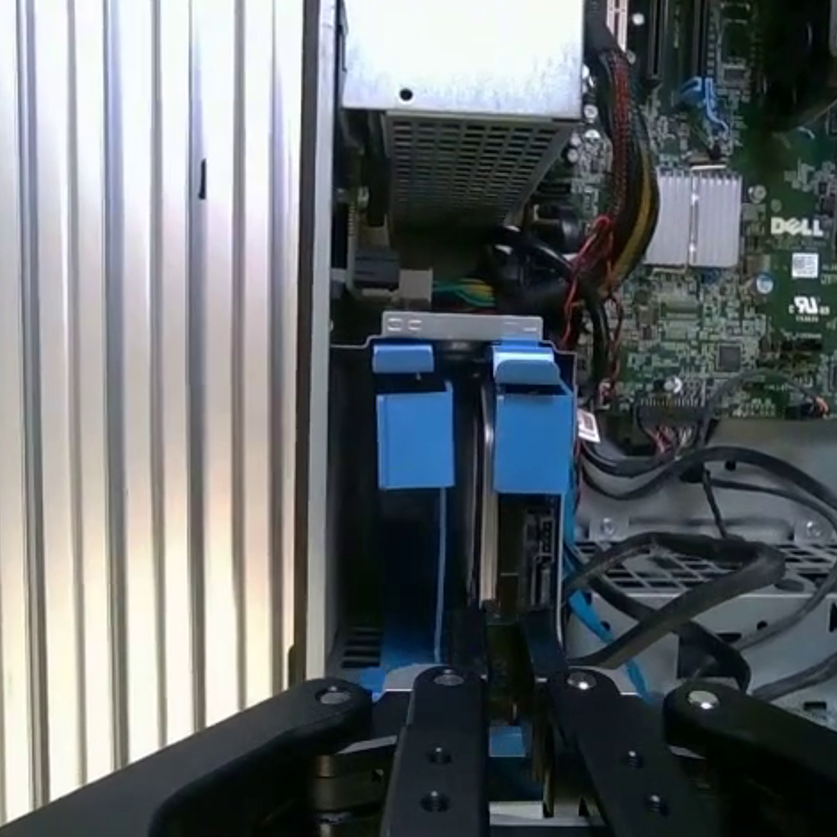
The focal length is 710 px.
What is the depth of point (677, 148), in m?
0.329
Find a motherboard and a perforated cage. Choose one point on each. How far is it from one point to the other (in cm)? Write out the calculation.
Motherboard: at (832, 289), depth: about 33.9 cm
Perforated cage: at (462, 171), depth: about 23.0 cm
Offset in the image plane: about 18.4 cm
Depth offset = 33.9 - 23.0 = 10.9 cm
Total distance = sqrt(offset in the image plane^2 + depth offset^2) = sqrt(18.4^2 + 10.9^2) = 21.4 cm
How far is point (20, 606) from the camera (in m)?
0.345
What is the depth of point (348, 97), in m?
0.179
